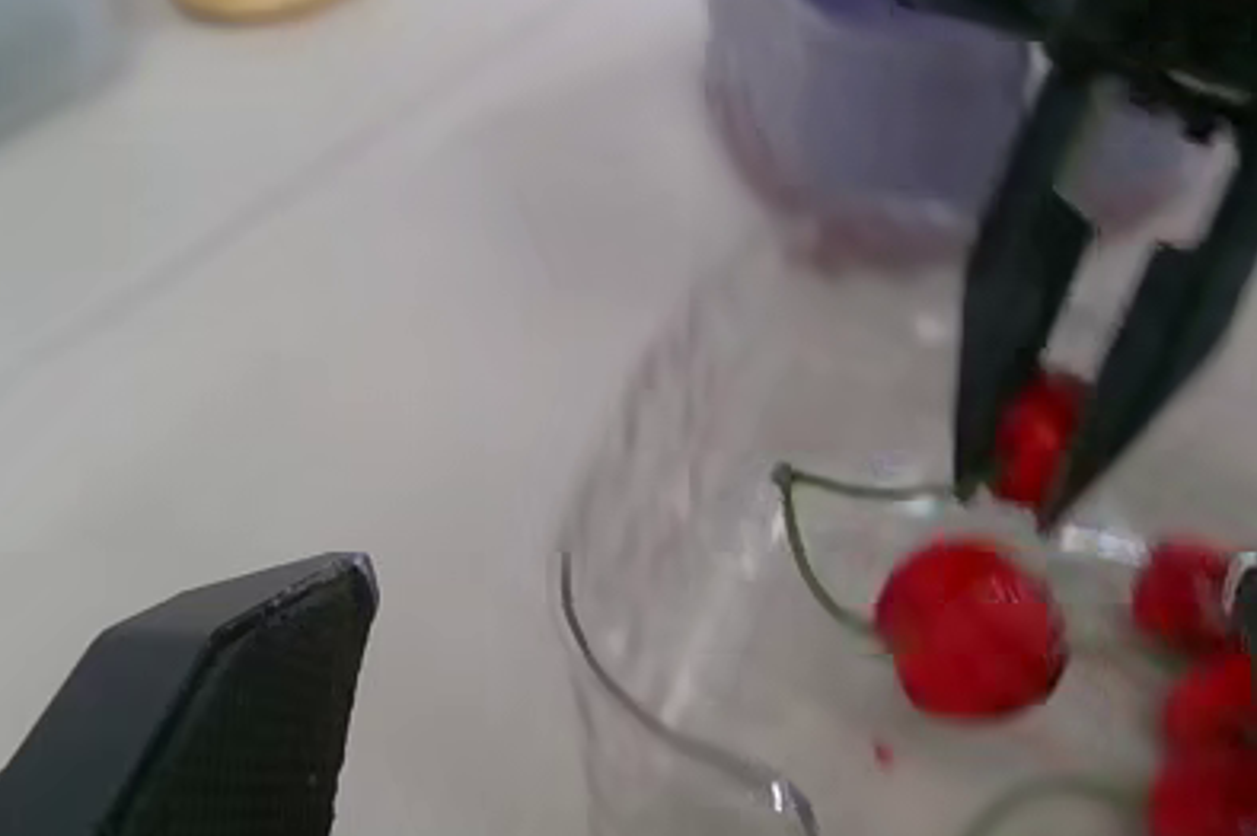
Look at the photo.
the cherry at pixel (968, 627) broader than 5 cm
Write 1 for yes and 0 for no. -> 0
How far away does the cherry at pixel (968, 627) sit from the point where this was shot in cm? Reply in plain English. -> The camera is 19.7 cm from the cherry at pixel (968, 627).
